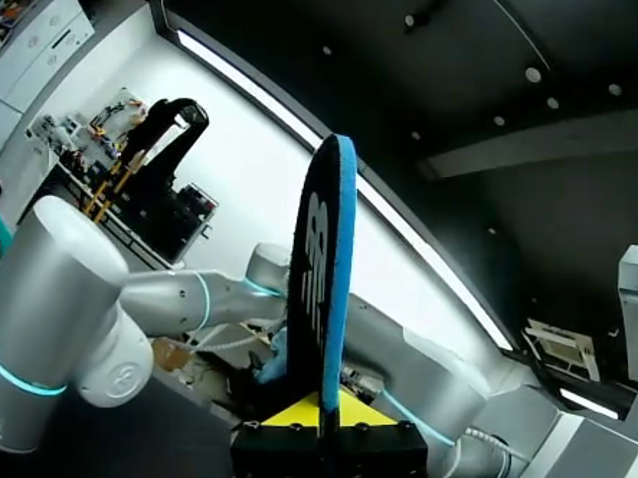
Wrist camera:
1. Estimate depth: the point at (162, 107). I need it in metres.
~2.072 m.
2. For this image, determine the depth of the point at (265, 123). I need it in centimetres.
~314.2 cm.
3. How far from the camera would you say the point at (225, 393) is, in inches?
~102.4 in.
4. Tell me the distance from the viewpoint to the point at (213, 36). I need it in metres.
~2.576 m.
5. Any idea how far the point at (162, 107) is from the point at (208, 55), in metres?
~1.021 m.
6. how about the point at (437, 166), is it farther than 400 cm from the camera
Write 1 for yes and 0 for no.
0
